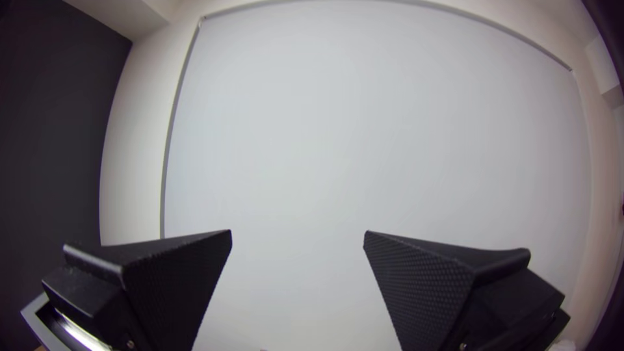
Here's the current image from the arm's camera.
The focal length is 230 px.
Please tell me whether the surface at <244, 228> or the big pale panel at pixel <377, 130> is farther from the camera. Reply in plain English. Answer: Checking the surface at <244, 228> against the big pale panel at pixel <377, 130>, the farther from the camera turns out to be the surface at <244, 228>.
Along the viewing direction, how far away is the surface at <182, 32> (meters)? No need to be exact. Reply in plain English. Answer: The estimated depth of the surface at <182, 32> from the camera is 0.70 m.
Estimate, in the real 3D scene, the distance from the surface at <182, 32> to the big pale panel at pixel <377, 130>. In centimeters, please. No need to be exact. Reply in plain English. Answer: Measured point to point, the surface at <182, 32> and the big pale panel at pixel <377, 130> are 85 cm apart.
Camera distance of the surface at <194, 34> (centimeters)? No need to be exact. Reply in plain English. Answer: The camera is separated from the surface at <194, 34> by 67 cm.
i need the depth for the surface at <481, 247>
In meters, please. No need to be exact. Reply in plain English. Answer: The surface at <481, 247> sits 0.43 m from the camera.
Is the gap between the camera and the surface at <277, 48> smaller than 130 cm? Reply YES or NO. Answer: YES
